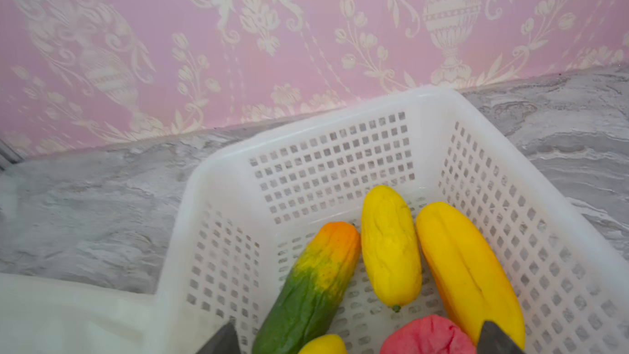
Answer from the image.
How far away from the viewer does the yellow fruit near x=388, y=236 sit? Answer in a sentence.
From where the picture was taken, the yellow fruit near x=388, y=236 is about 0.258 m away.
Not the length, the width: how wide is the yellow fruit near x=388, y=236? Tell me briefly.
The yellow fruit near x=388, y=236 measures 0.047 m across.
How much distance lies between the yellow fruit near x=388, y=236 and the basket near x=610, y=343, point to point? Answer in a sentence.
Measured in 3D, the distance from the yellow fruit near x=388, y=236 to the basket near x=610, y=343 is 0.147 m.
The yellow fruit near x=388, y=236 — how long is it? Answer in a sentence.
At its longest, the yellow fruit near x=388, y=236 measures roughly 0.106 m.
